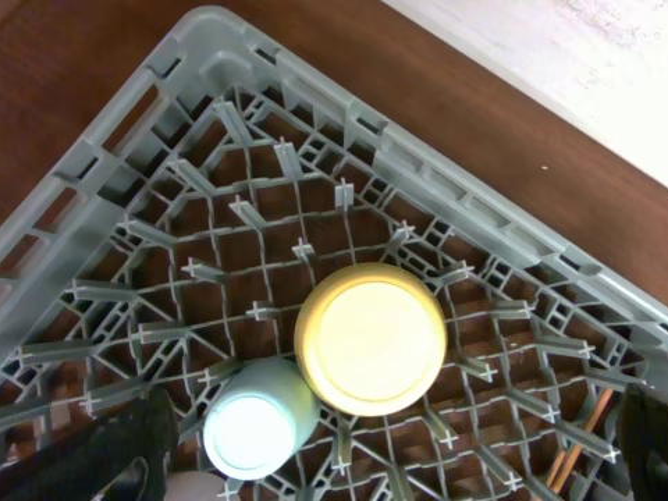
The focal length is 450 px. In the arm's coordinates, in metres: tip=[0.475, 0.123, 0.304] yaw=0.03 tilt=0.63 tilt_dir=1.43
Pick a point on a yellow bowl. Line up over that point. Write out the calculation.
Yellow bowl: at (369, 331)
Where the gripper would land: (359, 353)
Gap right in the picture: about 0.007 m
Gap up in the picture: about 0.014 m
Picture right, in the arm's axes = (cos(yaw), sin(yaw)) = (cos(0.03), sin(0.03)) = (1.000, 0.030)
Picture up, in the arm's axes = (-sin(yaw), cos(yaw)) = (-0.030, 1.000)
Move = gap right * picture right + gap up * picture up = 0.007 * (1.000, 0.030) + 0.014 * (-0.030, 1.000) = (0.007, 0.014) m
Goal = tip + move = (0.475, 0.123) + (0.007, 0.014) = (0.482, 0.137) m
Length of the move = sqrt(0.007^2 + 0.014^2) = 0.016 m
Lined up to begin with (within 0.02 m)? 0.016 < 0.02, so yes
